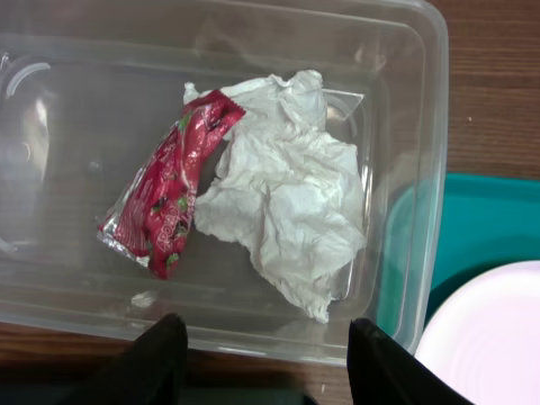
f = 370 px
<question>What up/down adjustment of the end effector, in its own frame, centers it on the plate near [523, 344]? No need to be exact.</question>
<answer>down: 14 centimetres</answer>
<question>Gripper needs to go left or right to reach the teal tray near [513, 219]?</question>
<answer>right</answer>
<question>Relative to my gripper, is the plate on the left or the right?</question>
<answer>right</answer>
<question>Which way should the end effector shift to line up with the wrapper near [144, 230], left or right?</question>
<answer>left</answer>
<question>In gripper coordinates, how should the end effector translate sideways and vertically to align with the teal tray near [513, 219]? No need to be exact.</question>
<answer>right: 19 centimetres and down: 6 centimetres</answer>
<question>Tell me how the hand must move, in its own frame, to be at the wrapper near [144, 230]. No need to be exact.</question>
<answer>left: 8 centimetres, down: 5 centimetres and forward: 14 centimetres</answer>
